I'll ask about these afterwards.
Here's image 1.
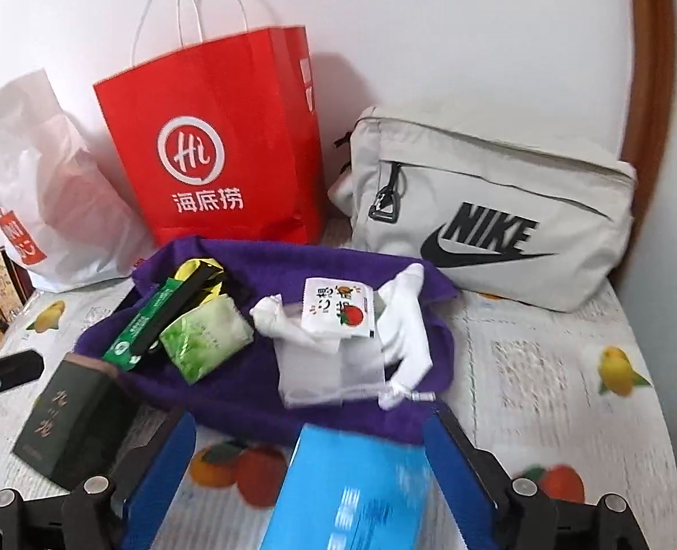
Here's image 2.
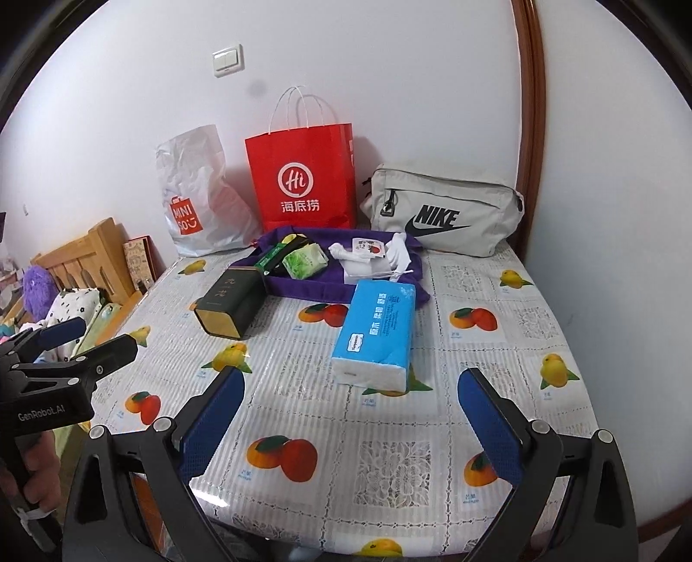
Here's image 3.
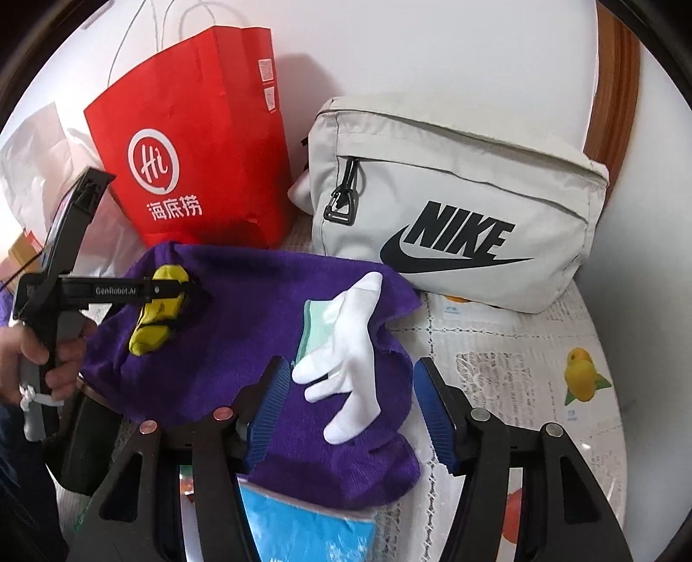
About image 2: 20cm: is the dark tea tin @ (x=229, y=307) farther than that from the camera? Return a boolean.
true
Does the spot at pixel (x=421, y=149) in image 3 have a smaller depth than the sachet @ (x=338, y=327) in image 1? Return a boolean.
true
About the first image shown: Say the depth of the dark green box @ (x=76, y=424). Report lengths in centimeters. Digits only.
20.3
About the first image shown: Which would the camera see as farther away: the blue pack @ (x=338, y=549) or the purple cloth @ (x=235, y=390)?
purple cloth
